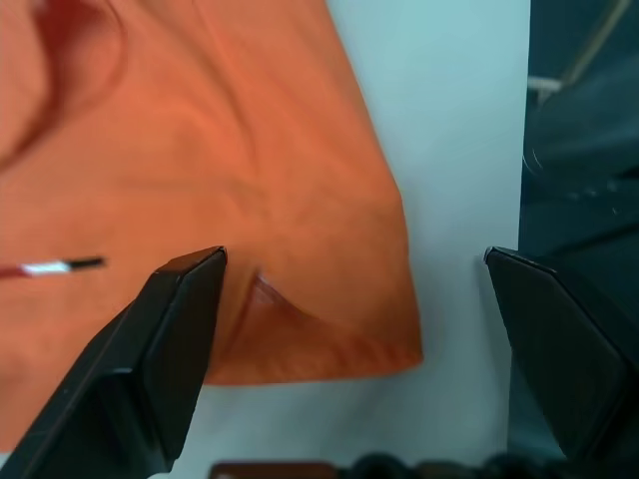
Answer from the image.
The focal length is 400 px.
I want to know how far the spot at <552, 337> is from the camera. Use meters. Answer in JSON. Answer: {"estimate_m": 0.075}
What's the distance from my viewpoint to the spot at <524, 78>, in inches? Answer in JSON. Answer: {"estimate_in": 4.9}
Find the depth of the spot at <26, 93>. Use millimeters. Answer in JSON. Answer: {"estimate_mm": 119}
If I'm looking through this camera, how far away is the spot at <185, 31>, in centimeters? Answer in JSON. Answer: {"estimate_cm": 12.5}
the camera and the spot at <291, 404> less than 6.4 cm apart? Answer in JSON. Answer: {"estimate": false}
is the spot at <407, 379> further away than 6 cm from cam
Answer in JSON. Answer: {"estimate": true}
